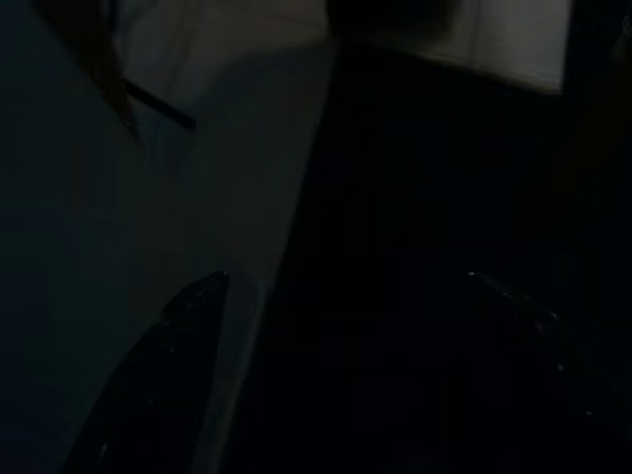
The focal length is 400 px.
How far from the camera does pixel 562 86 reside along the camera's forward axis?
2.745ft

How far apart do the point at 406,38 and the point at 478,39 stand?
0.527ft

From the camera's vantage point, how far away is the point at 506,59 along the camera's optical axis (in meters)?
0.854

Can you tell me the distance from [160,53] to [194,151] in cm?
26.1

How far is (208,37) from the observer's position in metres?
0.898

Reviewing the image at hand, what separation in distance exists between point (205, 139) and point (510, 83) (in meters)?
0.660

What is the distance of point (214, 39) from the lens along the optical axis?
2.938 ft

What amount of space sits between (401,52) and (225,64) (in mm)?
390

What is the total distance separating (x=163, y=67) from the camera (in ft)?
2.882

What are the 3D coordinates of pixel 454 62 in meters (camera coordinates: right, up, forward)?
(0.301, 0.380, 0.854)

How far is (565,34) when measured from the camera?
2.876 feet

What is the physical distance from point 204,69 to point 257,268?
47.7cm

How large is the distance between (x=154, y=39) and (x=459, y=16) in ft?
2.288

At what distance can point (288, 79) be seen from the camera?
0.863 metres

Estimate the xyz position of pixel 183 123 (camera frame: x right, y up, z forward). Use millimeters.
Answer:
(-287, 243, 846)

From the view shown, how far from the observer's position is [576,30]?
88.3cm

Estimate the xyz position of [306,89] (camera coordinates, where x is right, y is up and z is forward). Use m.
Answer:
(-0.022, 0.320, 0.855)

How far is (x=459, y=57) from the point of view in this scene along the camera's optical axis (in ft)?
2.816
